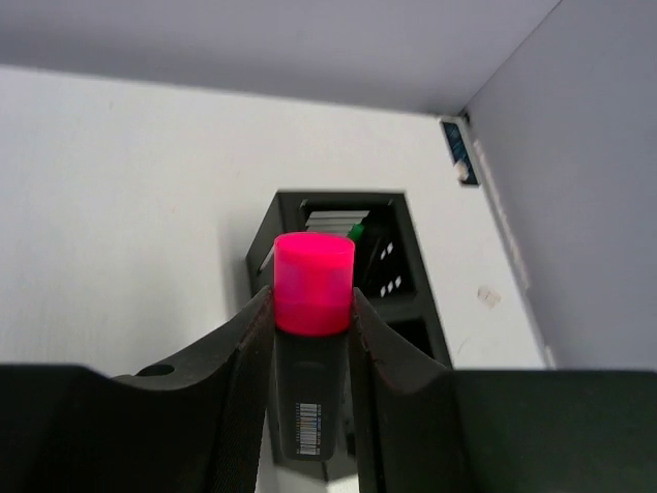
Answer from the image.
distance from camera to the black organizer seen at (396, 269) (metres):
0.311
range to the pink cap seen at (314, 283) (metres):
0.126
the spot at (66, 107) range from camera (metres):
0.395
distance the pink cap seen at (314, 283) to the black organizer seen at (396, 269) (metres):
0.193
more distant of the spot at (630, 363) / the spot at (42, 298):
spot at (630, 363)
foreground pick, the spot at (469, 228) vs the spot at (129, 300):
spot at (129, 300)
